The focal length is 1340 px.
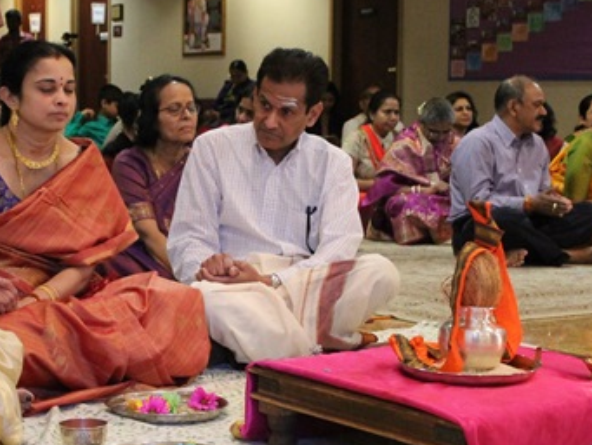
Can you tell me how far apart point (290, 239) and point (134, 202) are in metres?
0.75

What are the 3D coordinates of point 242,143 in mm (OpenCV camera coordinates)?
(-168, -246, 4182)

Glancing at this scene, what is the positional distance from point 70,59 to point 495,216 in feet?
12.3

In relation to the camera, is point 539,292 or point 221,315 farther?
point 539,292

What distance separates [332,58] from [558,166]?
17.3 ft

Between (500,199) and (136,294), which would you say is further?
(500,199)

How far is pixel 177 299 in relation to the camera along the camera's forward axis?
3.77m

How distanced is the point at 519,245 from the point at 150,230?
3.02m

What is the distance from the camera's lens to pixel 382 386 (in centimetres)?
272

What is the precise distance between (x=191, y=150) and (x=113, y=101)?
8.20 metres

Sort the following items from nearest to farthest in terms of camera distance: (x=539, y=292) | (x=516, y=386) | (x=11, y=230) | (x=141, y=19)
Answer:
(x=516, y=386)
(x=11, y=230)
(x=539, y=292)
(x=141, y=19)

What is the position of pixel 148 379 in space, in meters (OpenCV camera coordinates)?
(-0.41, 0.43, 3.67)

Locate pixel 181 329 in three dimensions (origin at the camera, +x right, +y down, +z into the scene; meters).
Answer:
(-0.32, 0.30, 3.75)

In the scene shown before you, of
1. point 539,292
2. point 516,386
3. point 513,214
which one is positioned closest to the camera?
point 516,386

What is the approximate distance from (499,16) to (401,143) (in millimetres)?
3018

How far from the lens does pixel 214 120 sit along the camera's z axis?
11072 mm

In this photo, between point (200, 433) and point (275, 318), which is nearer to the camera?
point (200, 433)

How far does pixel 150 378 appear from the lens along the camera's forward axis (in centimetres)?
367

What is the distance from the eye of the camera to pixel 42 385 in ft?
11.6

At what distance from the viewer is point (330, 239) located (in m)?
4.10

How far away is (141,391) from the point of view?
354 cm

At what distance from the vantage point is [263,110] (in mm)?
4074

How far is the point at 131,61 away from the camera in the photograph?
54.5 ft
